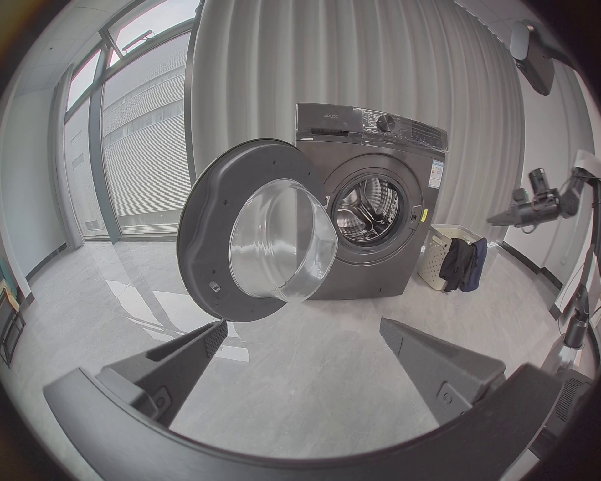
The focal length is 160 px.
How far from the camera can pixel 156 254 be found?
1.165 m

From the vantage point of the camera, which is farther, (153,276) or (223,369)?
(153,276)

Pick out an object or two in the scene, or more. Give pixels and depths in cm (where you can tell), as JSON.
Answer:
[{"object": "open door", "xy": [251, 232], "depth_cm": 29.0}, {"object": "large window", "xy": [138, 138]}]

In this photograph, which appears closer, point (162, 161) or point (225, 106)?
point (225, 106)

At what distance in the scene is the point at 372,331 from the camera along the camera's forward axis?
0.640 m

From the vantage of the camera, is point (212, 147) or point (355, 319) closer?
point (355, 319)

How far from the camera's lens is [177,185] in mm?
1174

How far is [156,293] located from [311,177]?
3.608ft

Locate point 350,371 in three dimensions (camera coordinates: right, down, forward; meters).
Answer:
(0.186, 0.484, 0.488)

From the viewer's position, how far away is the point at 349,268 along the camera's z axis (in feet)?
2.317

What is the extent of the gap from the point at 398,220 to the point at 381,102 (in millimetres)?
807

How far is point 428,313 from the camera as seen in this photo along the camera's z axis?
0.683 metres

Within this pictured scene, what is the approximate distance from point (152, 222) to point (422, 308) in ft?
7.766

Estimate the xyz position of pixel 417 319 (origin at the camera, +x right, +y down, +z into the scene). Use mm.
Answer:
(589, 398, 661)

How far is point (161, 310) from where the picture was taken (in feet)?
2.214

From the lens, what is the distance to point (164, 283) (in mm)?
860

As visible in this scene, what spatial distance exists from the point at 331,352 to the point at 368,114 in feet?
2.864

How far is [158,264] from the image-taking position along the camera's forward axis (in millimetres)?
1041
